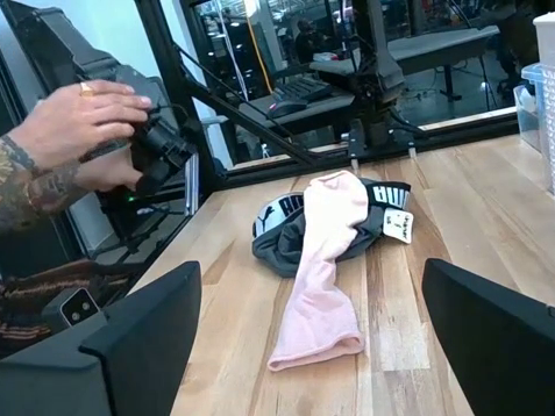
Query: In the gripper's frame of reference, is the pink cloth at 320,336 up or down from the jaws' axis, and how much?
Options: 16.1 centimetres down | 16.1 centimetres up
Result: 16.1 centimetres down
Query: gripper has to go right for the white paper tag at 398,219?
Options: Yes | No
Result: Yes
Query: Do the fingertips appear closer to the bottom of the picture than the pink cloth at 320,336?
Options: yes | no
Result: no
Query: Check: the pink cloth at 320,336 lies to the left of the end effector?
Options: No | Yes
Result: No
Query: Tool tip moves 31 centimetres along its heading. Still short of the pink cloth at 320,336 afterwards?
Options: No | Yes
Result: No
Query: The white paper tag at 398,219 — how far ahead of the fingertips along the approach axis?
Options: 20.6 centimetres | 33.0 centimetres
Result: 33.0 centimetres
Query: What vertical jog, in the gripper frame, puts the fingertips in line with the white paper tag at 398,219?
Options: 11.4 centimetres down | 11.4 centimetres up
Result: 11.4 centimetres down
